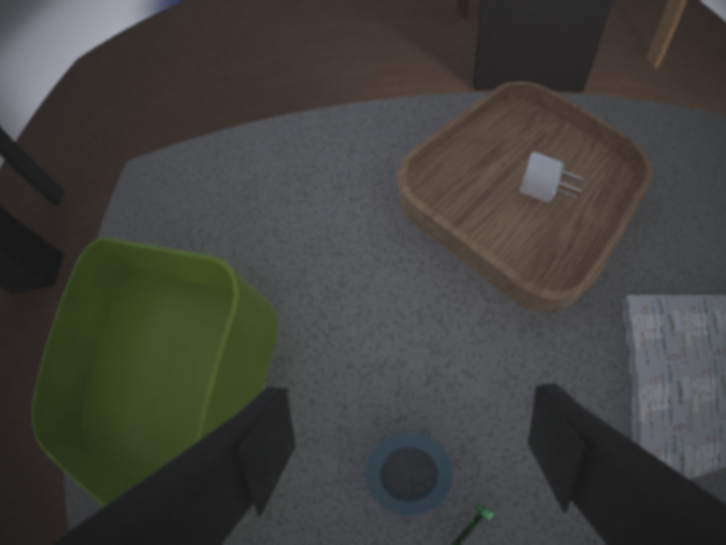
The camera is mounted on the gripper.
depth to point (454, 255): 240 mm
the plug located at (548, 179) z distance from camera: 218 mm
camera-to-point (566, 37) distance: 1053 mm
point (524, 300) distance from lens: 208 mm
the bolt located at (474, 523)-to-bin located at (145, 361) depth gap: 84 mm
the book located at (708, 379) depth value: 154 mm
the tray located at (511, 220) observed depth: 241 mm
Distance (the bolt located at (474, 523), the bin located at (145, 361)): 262 mm
